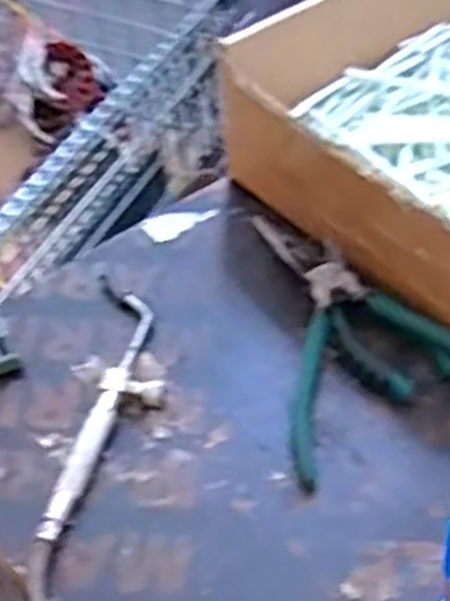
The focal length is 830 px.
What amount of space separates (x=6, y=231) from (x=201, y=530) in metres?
0.538

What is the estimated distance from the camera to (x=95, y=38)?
131.7 centimetres

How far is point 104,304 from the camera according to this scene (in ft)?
1.663

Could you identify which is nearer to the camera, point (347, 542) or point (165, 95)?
point (347, 542)

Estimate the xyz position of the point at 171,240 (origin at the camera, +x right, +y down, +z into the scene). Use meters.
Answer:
(-0.032, -0.035, 0.550)

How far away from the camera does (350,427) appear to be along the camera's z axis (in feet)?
1.459

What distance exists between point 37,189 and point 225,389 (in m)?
0.498

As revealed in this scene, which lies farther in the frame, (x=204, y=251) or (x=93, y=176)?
(x=93, y=176)

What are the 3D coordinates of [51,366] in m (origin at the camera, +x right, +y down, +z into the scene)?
(-0.096, 0.039, 0.486)

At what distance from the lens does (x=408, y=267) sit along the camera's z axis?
461 mm

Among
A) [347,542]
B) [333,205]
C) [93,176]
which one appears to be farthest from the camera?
[93,176]

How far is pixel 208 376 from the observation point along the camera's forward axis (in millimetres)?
470

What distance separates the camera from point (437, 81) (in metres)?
0.601

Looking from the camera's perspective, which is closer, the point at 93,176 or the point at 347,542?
the point at 347,542

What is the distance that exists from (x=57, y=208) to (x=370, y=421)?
593 mm

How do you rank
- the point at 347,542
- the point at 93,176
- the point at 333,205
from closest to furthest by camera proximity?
the point at 347,542
the point at 333,205
the point at 93,176

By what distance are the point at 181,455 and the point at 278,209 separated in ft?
0.620

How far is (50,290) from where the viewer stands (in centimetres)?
51.5

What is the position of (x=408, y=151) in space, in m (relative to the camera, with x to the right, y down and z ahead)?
(0.121, -0.096, 0.561)

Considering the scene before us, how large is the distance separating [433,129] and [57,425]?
0.320m

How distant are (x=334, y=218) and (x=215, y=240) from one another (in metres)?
0.083

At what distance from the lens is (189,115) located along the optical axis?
44.37 inches

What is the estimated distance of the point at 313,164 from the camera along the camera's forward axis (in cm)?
50.6
